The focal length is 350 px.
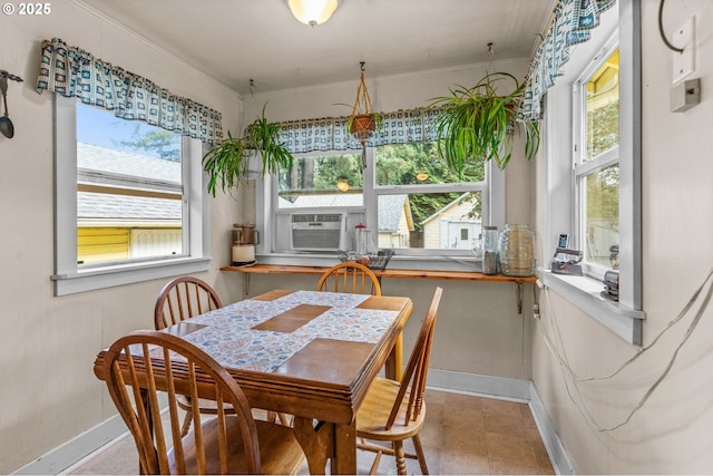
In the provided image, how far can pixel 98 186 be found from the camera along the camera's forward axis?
6.79ft

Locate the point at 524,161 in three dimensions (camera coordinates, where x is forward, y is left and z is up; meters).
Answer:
(2.45, -1.17, 0.54)

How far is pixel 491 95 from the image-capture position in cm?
214

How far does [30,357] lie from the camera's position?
1657 mm

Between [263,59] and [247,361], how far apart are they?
7.08 feet

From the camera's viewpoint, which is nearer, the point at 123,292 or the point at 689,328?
the point at 689,328

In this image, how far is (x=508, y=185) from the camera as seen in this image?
2496 millimetres

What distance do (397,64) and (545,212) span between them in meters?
1.45

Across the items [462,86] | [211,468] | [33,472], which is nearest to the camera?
[211,468]

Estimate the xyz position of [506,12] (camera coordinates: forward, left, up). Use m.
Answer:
(1.94, -0.83, 1.24)

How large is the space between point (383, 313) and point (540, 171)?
1350 mm

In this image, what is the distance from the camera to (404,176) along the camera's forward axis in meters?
2.78

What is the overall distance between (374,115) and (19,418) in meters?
2.56

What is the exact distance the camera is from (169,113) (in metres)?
2.33

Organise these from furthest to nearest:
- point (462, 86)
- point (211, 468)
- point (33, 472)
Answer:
point (462, 86), point (33, 472), point (211, 468)

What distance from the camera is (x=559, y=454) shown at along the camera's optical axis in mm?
1725

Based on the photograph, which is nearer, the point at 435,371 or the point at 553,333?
the point at 553,333

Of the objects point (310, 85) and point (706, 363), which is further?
point (310, 85)

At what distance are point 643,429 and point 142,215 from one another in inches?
107

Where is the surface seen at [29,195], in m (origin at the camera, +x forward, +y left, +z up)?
(1.65, 1.54, 0.20)

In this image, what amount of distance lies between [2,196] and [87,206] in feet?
1.51

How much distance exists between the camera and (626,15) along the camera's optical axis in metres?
1.07

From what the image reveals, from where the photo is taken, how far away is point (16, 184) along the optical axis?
5.24 feet
